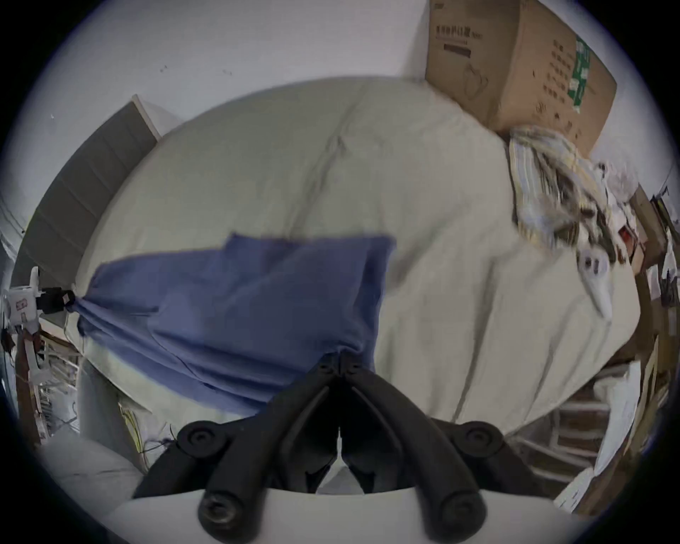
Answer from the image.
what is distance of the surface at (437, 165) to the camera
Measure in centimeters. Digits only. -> 27.4
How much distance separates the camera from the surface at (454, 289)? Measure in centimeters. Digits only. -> 18.8
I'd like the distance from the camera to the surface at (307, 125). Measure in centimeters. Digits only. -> 36.1
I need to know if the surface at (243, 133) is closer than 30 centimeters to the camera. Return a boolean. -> False
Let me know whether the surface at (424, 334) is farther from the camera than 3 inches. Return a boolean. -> True
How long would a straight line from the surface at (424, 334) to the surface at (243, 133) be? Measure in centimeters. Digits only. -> 56.0
